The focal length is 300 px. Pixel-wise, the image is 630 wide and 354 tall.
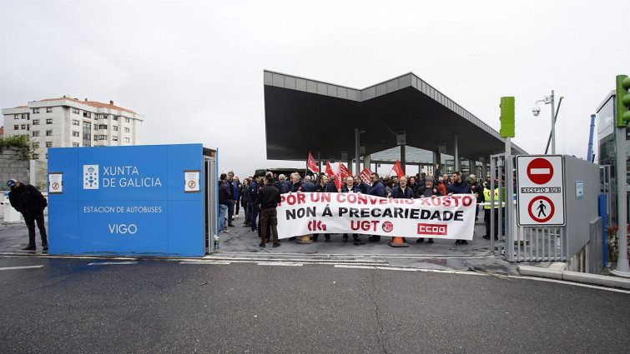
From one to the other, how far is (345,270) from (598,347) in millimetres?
3382

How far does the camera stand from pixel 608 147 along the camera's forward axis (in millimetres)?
10656

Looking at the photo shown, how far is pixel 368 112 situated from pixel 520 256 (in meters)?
16.4

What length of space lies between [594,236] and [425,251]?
4.89m

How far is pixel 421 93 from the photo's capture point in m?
17.0

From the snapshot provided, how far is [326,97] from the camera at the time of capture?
1775cm

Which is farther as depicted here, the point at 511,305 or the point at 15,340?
the point at 511,305

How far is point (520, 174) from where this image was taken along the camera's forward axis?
597cm

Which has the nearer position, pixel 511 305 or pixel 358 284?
pixel 511 305

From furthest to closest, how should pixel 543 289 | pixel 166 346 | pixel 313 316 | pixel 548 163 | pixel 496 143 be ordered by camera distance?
pixel 496 143 > pixel 548 163 > pixel 543 289 > pixel 313 316 > pixel 166 346

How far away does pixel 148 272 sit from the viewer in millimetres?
5516

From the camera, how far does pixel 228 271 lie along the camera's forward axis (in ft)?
18.0

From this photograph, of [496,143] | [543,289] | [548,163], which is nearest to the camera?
[543,289]

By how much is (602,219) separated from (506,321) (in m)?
7.96

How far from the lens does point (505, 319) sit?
353 cm

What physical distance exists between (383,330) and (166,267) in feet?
14.5

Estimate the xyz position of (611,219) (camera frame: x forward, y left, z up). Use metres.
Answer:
(9.82, -9.54, -1.37)

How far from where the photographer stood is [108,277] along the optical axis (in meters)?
5.24

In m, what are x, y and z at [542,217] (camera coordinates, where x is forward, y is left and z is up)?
(5.96, -4.46, -0.80)

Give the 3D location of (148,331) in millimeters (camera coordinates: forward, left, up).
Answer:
(3250, 1770, -1654)

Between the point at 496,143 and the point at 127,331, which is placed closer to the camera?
the point at 127,331

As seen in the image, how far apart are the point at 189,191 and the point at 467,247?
21.9ft

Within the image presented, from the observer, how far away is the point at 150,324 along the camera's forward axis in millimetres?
3428
